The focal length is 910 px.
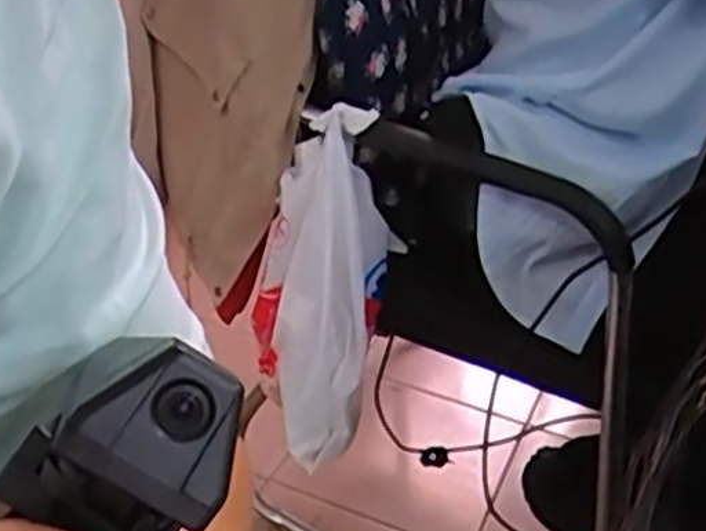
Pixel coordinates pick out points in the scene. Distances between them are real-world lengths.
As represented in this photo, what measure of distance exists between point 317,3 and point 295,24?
0.05 meters

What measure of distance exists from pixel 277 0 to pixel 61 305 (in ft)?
2.76

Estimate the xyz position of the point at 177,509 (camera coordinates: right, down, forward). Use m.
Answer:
(-0.033, 0.046, 0.169)

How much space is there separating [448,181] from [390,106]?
0.435 feet

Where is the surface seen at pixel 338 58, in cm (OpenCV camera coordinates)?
(-1.7, -24.3, 106.8)

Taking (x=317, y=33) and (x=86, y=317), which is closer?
(x=86, y=317)

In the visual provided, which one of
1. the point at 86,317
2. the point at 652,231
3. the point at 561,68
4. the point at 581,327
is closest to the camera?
the point at 86,317

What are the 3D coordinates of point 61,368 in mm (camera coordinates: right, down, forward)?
(-75, 27, 230)

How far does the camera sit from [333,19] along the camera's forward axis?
41.39 inches

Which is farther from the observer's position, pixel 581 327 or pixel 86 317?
pixel 581 327

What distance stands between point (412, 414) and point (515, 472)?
0.25 meters

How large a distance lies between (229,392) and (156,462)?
0.73 inches

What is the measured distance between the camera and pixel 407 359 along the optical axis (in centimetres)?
179.1

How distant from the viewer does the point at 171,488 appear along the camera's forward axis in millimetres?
167

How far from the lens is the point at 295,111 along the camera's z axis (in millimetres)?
1055

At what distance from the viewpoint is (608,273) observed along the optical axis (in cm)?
94.8

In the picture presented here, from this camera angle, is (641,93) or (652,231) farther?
(641,93)

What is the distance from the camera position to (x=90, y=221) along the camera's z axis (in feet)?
0.74

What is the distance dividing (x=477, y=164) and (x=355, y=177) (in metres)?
0.14

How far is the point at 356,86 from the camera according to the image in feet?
3.56

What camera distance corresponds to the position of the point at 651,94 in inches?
40.49

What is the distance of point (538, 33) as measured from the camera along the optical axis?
1.13 m

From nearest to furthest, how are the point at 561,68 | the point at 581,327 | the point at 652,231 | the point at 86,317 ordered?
the point at 86,317 → the point at 652,231 → the point at 581,327 → the point at 561,68
